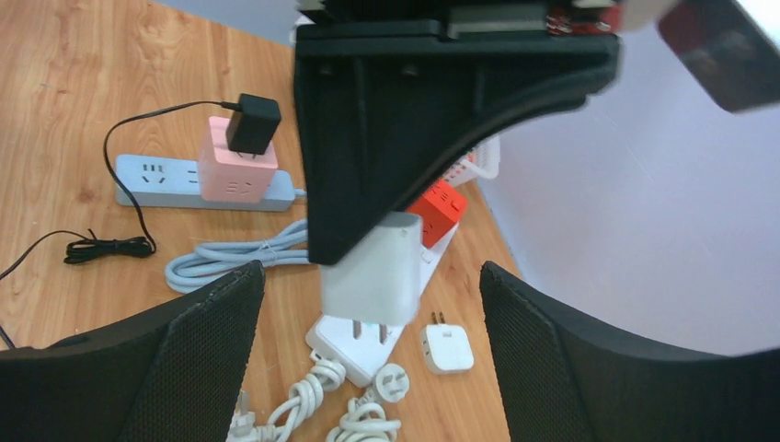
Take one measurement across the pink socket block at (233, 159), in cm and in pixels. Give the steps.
Actual size ≈ 7.6 cm
Edges: (199, 158), (277, 162)
Size in pixels = sqrt((277 - 199)^2 + (162 - 158)^2) = 78 px
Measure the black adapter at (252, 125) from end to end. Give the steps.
Actual size ≈ 5.4 cm
Edges: (243, 152), (263, 97)
Size in pixels = sqrt((263 - 243)^2 + (152 - 97)^2) = 59 px
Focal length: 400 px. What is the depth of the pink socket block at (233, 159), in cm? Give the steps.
Distance = focal length * actual size / size in pixels = 400 * 7.6 / 78 = 39.0 cm
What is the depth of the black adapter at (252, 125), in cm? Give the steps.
Distance = focal length * actual size / size in pixels = 400 * 5.4 / 59 = 36.6 cm
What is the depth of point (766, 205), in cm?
44.8
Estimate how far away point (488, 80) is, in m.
0.120
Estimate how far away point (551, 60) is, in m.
0.111
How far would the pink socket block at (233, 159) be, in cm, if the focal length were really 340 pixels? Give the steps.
Distance = focal length * actual size / size in pixels = 340 * 7.6 / 78 = 33.1 cm
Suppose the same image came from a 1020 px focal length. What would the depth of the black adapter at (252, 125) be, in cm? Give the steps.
Distance = focal length * actual size / size in pixels = 1020 * 5.4 / 59 = 93.4 cm
